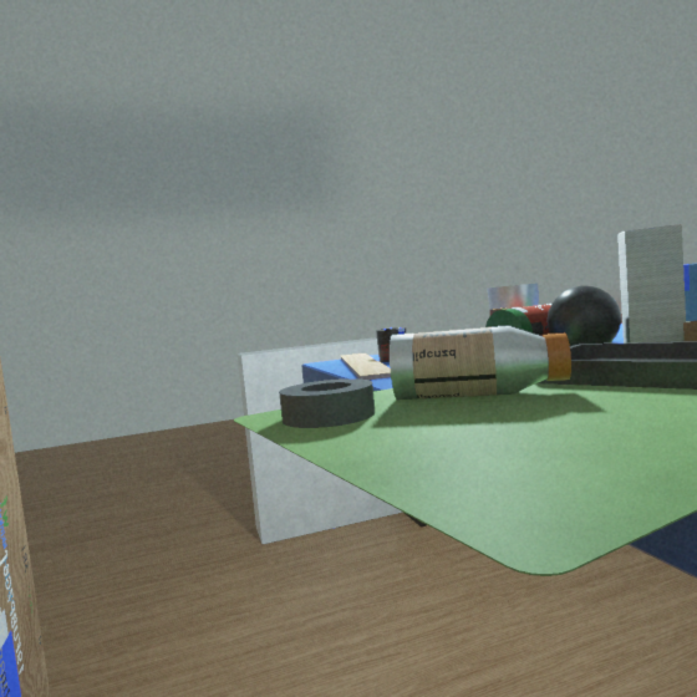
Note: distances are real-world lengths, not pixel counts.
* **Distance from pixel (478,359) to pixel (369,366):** 8.7 inches
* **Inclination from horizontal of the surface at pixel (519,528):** 0 degrees
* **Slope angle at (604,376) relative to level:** 90 degrees
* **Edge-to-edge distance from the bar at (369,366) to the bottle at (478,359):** 3.7 inches
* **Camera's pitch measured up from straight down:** 86 degrees
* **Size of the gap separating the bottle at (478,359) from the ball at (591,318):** 6.0 inches
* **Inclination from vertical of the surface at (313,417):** 0 degrees
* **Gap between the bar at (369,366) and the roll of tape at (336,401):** 4.7 inches
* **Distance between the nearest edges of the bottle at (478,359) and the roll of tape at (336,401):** 0.6 inches
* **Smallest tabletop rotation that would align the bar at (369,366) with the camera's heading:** 5 degrees
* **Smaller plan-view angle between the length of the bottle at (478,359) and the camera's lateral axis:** 13 degrees
